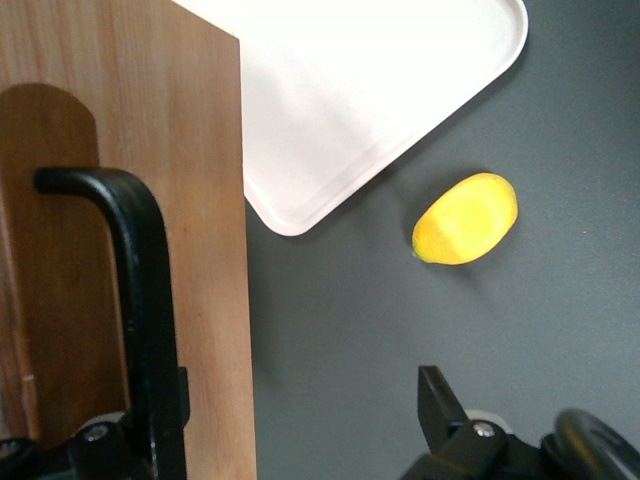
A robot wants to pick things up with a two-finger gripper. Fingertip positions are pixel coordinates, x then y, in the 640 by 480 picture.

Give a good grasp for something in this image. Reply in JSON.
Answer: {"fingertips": [[432, 185], [493, 255]]}

